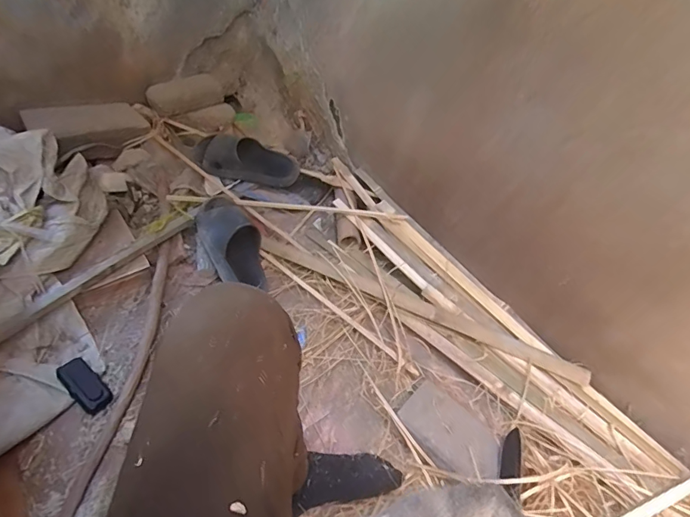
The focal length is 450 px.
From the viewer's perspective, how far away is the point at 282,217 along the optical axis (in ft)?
3.723

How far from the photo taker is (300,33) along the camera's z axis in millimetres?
1131

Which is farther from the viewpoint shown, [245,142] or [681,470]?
[245,142]

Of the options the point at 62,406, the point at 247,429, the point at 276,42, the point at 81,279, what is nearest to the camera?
the point at 247,429

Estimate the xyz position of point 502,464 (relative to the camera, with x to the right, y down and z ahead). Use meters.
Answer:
(0.251, 0.331, 0.730)

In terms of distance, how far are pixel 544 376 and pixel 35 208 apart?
1.032m

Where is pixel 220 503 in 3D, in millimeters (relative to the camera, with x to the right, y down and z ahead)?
(-96, 189, 339)

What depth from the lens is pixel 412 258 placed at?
1.036 metres

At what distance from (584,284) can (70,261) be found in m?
0.993

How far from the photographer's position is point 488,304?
96.7 centimetres

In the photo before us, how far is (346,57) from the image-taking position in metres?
1.065

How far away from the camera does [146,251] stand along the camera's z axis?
0.939 m

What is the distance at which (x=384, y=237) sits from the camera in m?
1.072

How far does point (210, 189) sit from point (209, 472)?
2.859 feet

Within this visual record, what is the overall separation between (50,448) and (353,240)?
2.346ft

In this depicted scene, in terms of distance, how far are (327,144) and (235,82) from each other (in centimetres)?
33.3

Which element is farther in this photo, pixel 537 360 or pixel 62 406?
pixel 537 360

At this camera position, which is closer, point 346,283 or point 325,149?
point 346,283

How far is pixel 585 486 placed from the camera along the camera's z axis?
74.5 centimetres

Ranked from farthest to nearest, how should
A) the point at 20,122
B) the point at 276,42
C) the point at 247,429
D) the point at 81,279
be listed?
the point at 276,42 > the point at 20,122 > the point at 81,279 > the point at 247,429

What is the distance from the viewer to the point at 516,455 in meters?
0.742

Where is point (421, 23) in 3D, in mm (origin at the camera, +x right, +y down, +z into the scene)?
(142, -444, 850)

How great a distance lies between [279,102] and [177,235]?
1.882 ft
